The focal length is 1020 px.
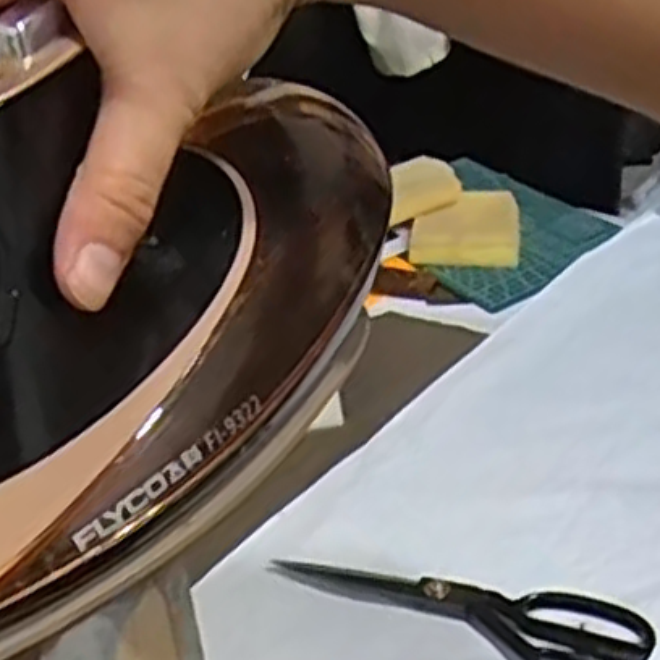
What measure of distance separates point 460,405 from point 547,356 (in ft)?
0.313

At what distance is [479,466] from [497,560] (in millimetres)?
101

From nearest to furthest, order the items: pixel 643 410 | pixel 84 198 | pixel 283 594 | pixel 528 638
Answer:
pixel 84 198
pixel 528 638
pixel 283 594
pixel 643 410

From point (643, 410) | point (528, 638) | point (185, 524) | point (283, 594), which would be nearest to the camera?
point (185, 524)

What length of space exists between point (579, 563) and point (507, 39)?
0.447 m

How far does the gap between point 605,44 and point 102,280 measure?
0.553ft

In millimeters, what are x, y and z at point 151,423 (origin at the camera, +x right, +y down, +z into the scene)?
(-47, 25, 272)

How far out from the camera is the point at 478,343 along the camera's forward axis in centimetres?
92.4

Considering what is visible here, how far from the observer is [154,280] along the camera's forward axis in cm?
28.3

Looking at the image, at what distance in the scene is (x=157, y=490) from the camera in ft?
0.885

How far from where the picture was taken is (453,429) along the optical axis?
80.7 centimetres

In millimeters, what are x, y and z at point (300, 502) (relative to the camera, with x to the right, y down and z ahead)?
(-22, 128, 753)

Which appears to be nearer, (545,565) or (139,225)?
(139,225)

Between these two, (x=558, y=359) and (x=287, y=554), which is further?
(x=558, y=359)

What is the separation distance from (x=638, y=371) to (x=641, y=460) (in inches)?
4.52

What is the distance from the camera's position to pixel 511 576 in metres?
0.664

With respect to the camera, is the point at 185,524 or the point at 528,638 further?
the point at 528,638

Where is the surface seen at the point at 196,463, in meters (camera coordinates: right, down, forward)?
(-0.036, 0.036, 0.279)

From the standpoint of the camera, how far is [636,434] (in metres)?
0.762

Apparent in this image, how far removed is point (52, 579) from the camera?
25.3cm

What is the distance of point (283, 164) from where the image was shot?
1.264ft

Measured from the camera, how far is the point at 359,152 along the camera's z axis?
0.398 m

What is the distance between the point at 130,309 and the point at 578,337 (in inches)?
26.27
